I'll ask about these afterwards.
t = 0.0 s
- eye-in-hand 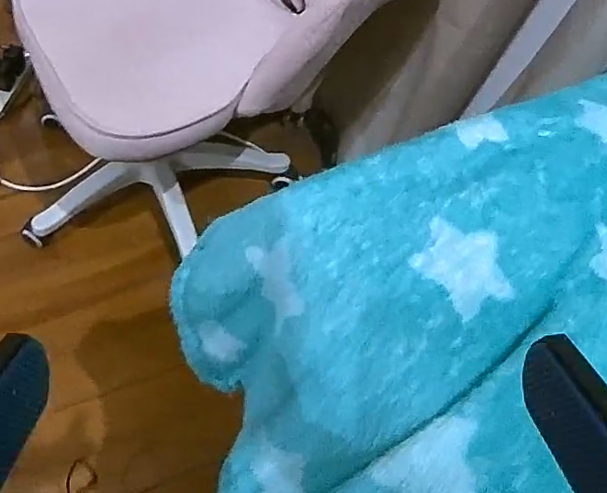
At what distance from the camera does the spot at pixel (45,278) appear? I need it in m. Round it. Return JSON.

{"answer_m": 0.97}

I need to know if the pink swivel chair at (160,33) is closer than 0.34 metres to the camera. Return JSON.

{"answer": false}

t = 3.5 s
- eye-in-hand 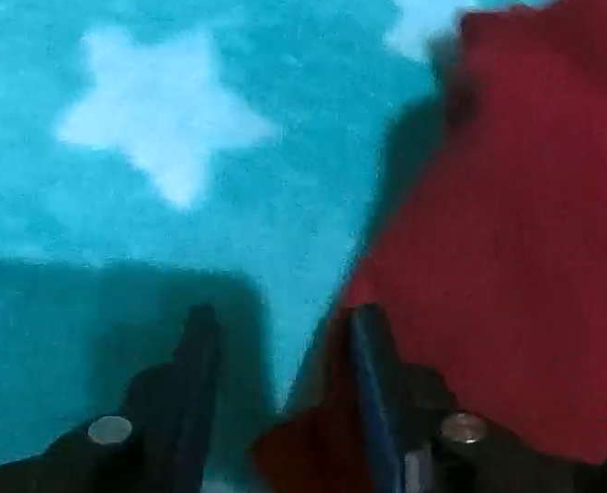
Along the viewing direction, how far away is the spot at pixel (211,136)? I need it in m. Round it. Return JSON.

{"answer_m": 0.15}

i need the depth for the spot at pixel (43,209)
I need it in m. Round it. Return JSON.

{"answer_m": 0.13}

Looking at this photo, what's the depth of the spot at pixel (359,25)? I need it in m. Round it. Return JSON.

{"answer_m": 0.17}

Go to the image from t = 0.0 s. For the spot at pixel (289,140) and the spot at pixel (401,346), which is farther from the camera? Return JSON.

{"answer": "spot at pixel (289,140)"}

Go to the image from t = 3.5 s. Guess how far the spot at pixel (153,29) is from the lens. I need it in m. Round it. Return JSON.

{"answer_m": 0.15}

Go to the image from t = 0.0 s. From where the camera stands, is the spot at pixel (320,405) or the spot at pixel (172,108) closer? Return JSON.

{"answer": "spot at pixel (320,405)"}

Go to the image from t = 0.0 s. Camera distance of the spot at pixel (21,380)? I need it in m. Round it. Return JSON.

{"answer_m": 0.09}

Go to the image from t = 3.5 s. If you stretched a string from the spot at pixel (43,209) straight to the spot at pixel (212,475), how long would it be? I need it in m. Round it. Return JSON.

{"answer_m": 0.08}

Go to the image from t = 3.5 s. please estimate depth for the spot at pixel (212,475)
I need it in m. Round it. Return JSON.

{"answer_m": 0.12}

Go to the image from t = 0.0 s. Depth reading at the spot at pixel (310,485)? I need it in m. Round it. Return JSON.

{"answer_m": 0.25}

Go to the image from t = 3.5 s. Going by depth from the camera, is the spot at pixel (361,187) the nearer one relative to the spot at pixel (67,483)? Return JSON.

{"answer": false}

